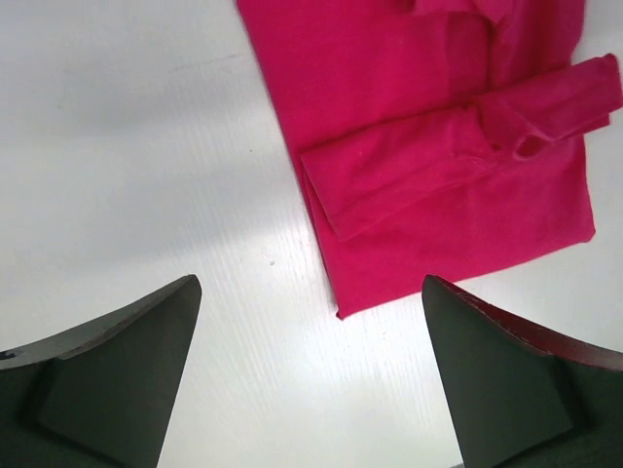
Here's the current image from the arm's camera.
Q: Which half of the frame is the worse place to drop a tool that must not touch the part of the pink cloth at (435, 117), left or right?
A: right
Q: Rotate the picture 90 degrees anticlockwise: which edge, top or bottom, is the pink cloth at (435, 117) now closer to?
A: top
